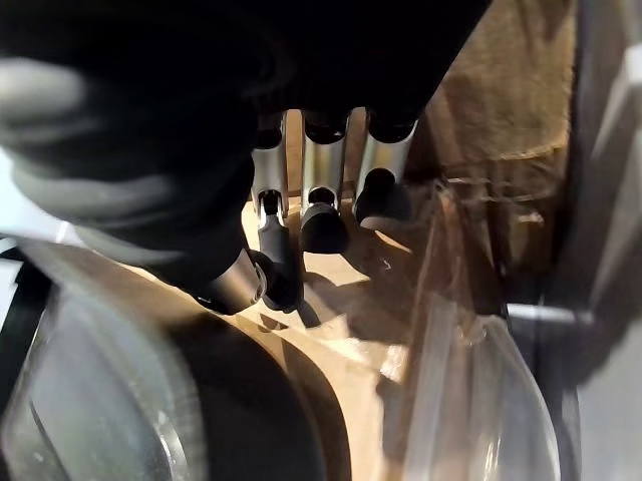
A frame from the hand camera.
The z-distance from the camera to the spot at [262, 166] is 12.2 cm.
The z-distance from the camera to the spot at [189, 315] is 11.6 cm.
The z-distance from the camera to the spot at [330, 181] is 13.4 cm.
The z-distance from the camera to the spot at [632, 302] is 14.0 cm.
